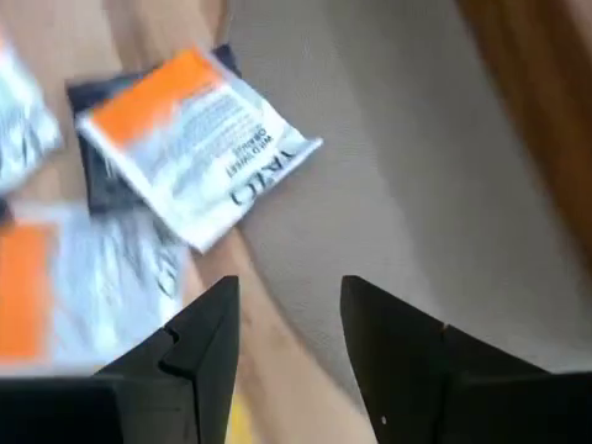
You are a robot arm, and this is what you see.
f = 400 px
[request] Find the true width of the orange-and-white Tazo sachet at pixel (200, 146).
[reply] 6.4 centimeters.
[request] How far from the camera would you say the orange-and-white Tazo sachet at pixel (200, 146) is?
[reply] 16.6 centimeters.
